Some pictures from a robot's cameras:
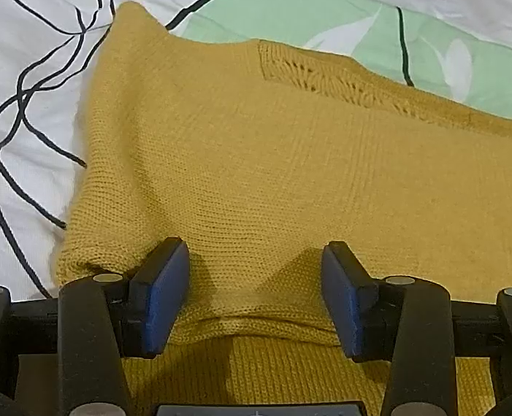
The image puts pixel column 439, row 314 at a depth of 92 millimeters.
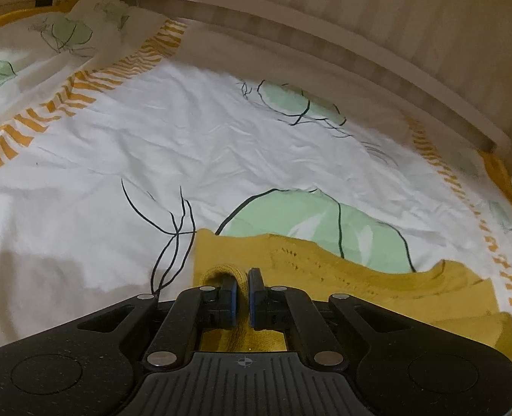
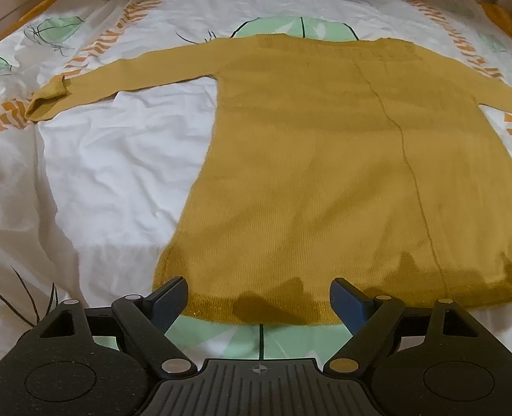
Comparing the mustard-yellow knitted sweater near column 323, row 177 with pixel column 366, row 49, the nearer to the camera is the mustard-yellow knitted sweater near column 323, row 177.
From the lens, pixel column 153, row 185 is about 252 millimeters away.
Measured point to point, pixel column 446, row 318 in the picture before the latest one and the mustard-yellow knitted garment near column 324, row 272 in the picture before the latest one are 161 millimeters apart.
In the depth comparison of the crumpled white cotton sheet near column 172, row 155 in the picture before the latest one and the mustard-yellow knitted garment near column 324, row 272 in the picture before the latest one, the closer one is the mustard-yellow knitted garment.
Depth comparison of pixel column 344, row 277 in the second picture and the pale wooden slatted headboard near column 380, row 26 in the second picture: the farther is the pale wooden slatted headboard near column 380, row 26 in the second picture.
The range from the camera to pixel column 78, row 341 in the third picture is 61 millimeters.
